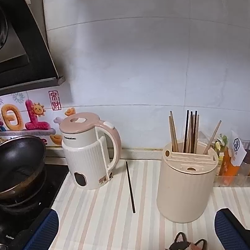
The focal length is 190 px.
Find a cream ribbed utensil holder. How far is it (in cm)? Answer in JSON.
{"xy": [185, 188], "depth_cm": 45.7}
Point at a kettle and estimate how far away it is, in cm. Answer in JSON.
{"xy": [89, 149], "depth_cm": 58.7}
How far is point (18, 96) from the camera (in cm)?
67.1
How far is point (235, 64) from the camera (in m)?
0.522
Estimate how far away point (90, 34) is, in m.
0.511
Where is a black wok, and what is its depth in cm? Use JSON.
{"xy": [10, 166], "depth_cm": 64.3}
